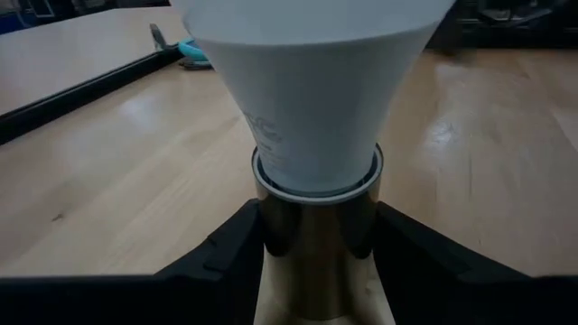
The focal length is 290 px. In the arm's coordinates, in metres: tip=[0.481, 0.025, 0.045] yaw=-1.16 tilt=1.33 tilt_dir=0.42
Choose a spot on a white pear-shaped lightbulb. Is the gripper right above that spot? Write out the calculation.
White pear-shaped lightbulb: at (312, 58)
Spot straight below the gripper: (318, 296)
Gap right in the image ~ -0.003 m
Gap up in the image ~ -0.035 m, ignoring height (the point only appears above the landing spot because of the viewpoint)
Image right, in the arm's axes = (cos(yaw), sin(yaw)) = (cos(-1.16), sin(-1.16)) = (0.399, -0.917)
Image up, in the arm's axes = (-sin(yaw), cos(yaw)) = (0.917, 0.399)
Move = gap right * image right + gap up * image up = -0.003 * (0.399, -0.917) + (-0.035) * (0.917, 0.399) = (-0.033, -0.011) m
Goal = tip + move = (0.481, 0.025) + (-0.033, -0.011) = (0.448, 0.014) m
Distance to move = sqrt((-0.033)**2 + (-0.011)**2) = 0.035 m
Lined up (within 0.02 m)? 0.035 >= 0.02, so no
